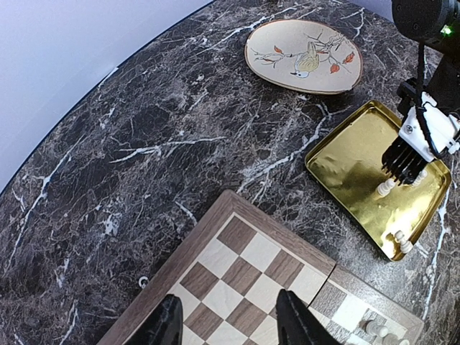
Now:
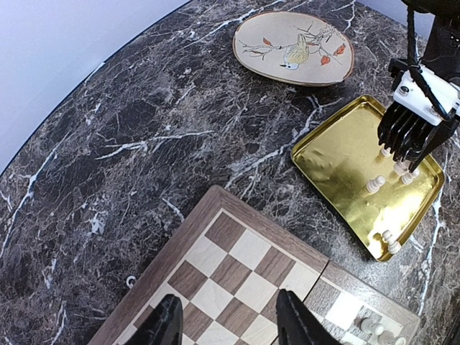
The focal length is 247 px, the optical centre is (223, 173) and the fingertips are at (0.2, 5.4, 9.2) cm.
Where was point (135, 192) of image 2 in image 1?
[149, 196]
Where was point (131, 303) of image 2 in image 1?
[144, 303]
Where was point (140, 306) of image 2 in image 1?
[152, 306]
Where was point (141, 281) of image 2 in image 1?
[154, 281]
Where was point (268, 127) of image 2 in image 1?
[279, 134]
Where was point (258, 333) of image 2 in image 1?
[266, 333]
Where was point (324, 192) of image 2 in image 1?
[338, 197]
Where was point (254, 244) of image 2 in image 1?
[264, 247]
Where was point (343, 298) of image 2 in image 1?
[349, 301]
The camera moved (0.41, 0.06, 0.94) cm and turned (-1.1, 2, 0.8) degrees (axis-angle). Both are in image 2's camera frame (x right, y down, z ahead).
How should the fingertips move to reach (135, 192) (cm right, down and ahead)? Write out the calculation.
Same point in image 1: (149, 196)
Lens distortion: small
Without the rotation = (149, 196) rotated by (1.1, -2, -0.8) degrees = (140, 193)
Disparity in x = 140 - 135 = 5 px, too small to triangulate
Depth by eye: about 29.3 cm
Right of the camera: about -11.0 cm
Down from the camera: about 2.4 cm
From the fingertips = (right, down, depth) - fingertips = (-11.0, 2.4, 29.3) - (0.2, 5.4, 9.2) = (-11.2, -3.0, 20.1) cm
Between the fingers? no
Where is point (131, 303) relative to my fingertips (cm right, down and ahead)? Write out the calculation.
Same point in image 1: (144, 303)
Lens distortion: too large to triangulate
Depth by eye: about 21.7 cm
Right of the camera: about -9.4 cm
Down from the camera: about 13.4 cm
From the fingertips = (right, down, depth) - fingertips = (-9.4, 13.4, 21.7) - (0.2, 5.4, 9.2) = (-9.6, 8.0, 12.5) cm
Between the fingers? no
